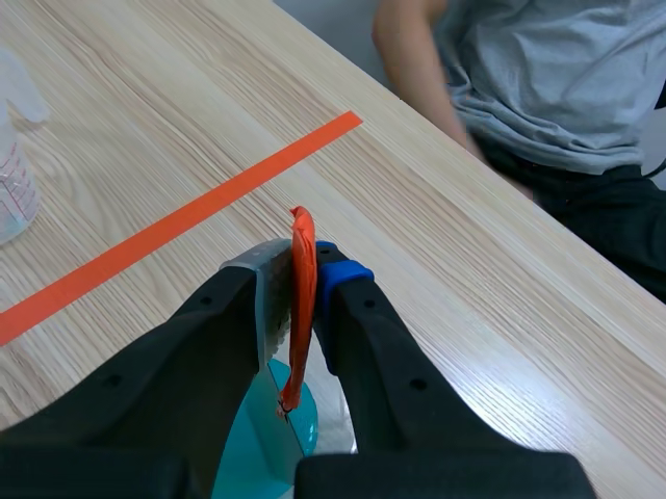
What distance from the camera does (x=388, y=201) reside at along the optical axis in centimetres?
36.8

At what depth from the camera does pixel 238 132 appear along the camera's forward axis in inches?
14.66

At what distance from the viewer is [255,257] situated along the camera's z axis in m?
0.110

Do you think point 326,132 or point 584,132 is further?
point 584,132

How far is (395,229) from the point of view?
0.353m

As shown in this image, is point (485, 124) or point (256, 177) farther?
point (485, 124)

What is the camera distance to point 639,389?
0.323 meters

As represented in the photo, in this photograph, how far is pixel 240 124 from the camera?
37.8cm

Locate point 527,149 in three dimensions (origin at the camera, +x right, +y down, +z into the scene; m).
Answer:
(0.294, -0.154, 0.635)

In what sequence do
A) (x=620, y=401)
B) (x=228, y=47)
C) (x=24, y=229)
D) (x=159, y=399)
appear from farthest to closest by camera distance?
(x=228, y=47), (x=620, y=401), (x=24, y=229), (x=159, y=399)

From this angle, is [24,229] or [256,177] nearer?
[24,229]

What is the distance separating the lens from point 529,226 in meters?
0.389

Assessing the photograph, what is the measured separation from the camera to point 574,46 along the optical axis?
0.580 metres

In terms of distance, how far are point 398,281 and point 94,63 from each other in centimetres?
34.7

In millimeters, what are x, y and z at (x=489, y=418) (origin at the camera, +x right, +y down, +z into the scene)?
(106, 121, 286)

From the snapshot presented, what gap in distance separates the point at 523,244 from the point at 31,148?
0.426 metres

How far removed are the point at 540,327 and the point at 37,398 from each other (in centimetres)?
35.7

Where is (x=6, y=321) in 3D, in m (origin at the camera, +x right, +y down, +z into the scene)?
(-0.209, 0.047, 0.252)

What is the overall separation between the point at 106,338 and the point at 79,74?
25.9 cm

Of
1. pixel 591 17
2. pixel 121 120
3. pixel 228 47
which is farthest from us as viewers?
pixel 591 17

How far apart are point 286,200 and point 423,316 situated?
14.7cm

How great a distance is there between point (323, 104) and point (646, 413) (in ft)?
1.279

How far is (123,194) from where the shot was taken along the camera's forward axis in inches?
12.44
